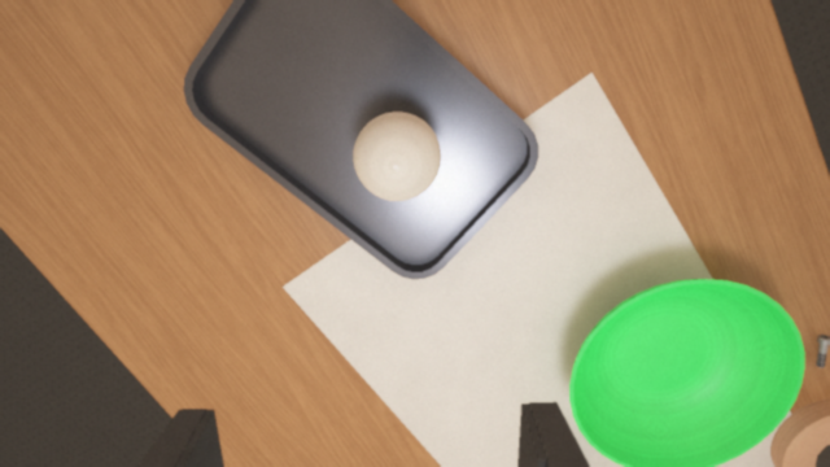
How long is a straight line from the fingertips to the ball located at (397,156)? 22.3 centimetres
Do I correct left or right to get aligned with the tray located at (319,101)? left
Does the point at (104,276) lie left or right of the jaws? left
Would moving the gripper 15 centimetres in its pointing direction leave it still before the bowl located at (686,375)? yes
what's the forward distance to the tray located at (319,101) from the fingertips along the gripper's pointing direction 28.0 centimetres
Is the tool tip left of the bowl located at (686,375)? yes
